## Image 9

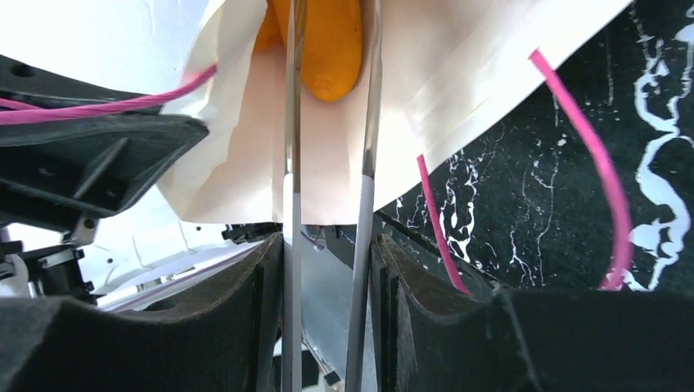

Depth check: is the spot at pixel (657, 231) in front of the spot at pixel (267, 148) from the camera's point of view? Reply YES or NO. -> YES
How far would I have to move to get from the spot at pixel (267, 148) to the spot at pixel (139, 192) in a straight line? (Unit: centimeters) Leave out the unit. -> 8.3
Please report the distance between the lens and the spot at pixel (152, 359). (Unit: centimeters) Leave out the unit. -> 4.9
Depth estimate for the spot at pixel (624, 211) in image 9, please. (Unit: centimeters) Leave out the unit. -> 18.6
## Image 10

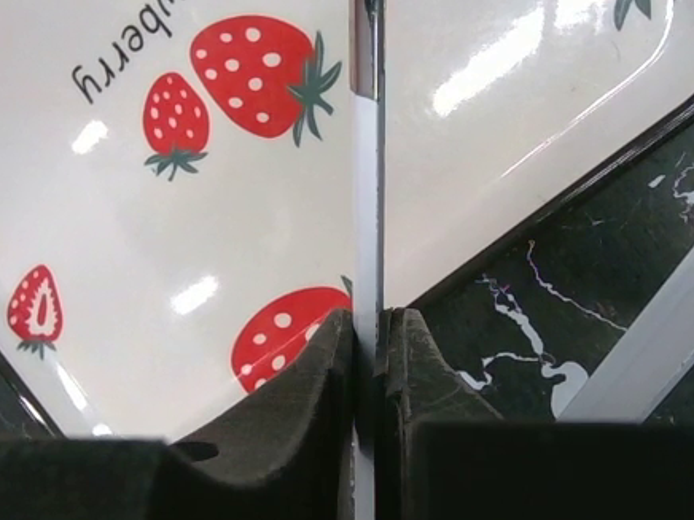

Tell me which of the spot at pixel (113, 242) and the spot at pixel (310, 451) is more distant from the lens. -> spot at pixel (113, 242)
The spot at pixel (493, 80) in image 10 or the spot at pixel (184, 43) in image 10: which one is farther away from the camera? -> spot at pixel (184, 43) in image 10
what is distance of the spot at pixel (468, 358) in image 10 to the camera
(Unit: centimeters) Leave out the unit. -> 27.6
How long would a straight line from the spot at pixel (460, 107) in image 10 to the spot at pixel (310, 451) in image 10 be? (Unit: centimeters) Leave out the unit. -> 19.6
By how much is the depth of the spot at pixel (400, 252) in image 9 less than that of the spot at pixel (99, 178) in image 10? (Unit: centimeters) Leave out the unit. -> 20.0
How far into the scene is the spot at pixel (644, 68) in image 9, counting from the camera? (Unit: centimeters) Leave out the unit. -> 16.3
